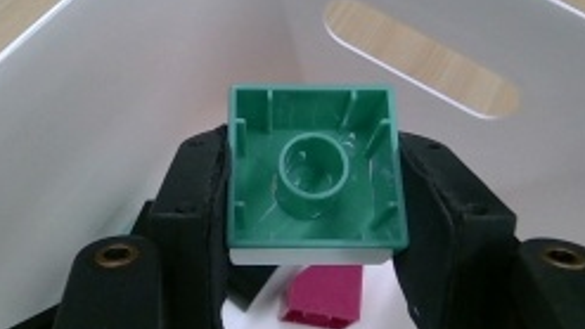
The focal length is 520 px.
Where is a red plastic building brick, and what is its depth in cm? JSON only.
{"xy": [325, 287], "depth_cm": 22.3}
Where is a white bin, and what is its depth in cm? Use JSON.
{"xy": [24, 173], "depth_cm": 16.3}
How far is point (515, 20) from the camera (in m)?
0.171
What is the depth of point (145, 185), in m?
0.251
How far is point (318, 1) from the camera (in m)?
0.209
